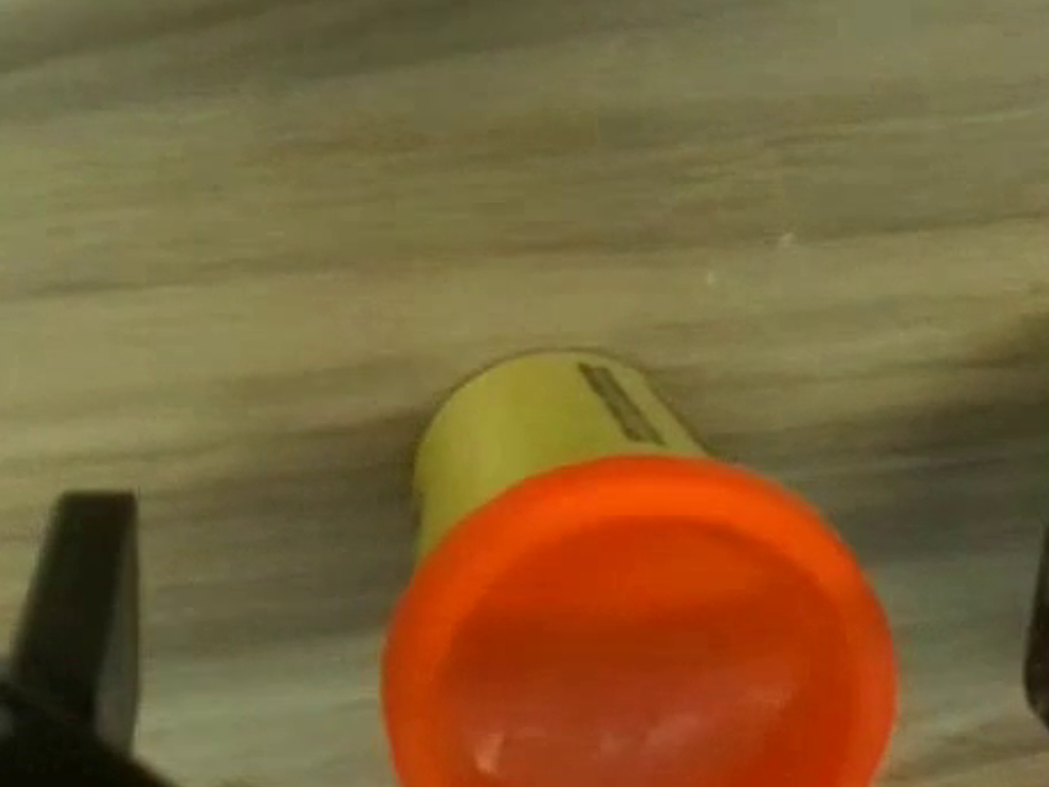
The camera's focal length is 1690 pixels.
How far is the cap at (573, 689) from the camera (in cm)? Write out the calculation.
Real span ≈ 5.0 cm
Edges: (383, 689), (893, 689)
Span in pixels = 893 - 383 = 510 px
Distance = focal length * real span / span in pixels = 1690 * 5.0 / 510 = 16.6 cm
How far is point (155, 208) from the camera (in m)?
0.207
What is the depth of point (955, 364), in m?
0.213
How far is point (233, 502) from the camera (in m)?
0.219
